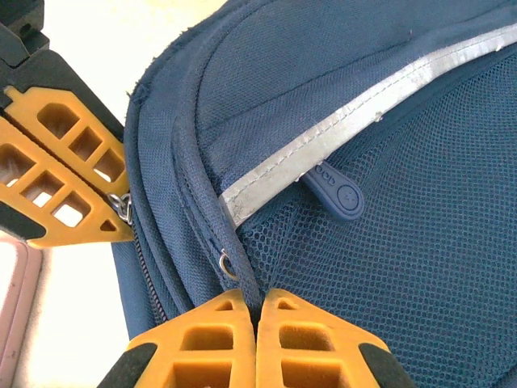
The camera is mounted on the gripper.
- range point (240, 289) to the backpack at pixel (420, 243): 8 cm
- range point (490, 250) to point (378, 185): 6 cm
- range point (253, 348) to point (355, 212): 7 cm
- range point (503, 297) to point (301, 83): 12 cm
- the backpack at pixel (420, 243) distance to camera: 13 cm
- camera depth of point (240, 289): 9 cm
